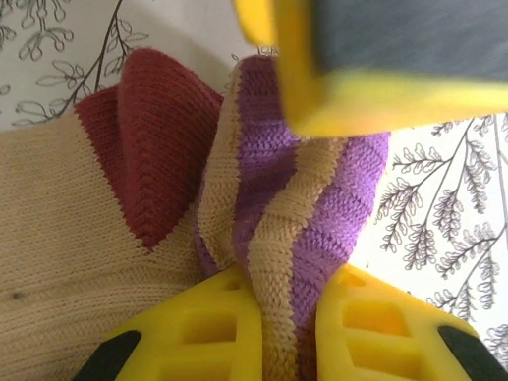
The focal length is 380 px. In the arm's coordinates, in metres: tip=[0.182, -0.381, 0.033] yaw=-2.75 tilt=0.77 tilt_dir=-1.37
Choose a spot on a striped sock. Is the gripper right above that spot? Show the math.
Striped sock: pixel (288, 204)
Spot straight below the gripper: (288, 285)
Offset right in the image ≈ -0.004 m
Offset up in the image ≈ 0.017 m
Image right, in the arm's axes = (cos(yaw), sin(yaw)) = (cos(-2.75), sin(-2.75)) = (-0.924, -0.382)
Image up, in the arm's axes = (-sin(yaw), cos(yaw)) = (0.382, -0.924)
Move = offset right · image right + offset up · image up = -0.004 · (-0.924, -0.382) + 0.017 · (0.382, -0.924) = (0.010, -0.014) m
Target = tip + move = (0.182, -0.381) + (0.010, -0.014) = (0.192, -0.395) m
Distance to move = √(0.010² + (-0.014)²) = 0.017 m
Lined up (within 0.02 m)? 0.017 < 0.02, so yes
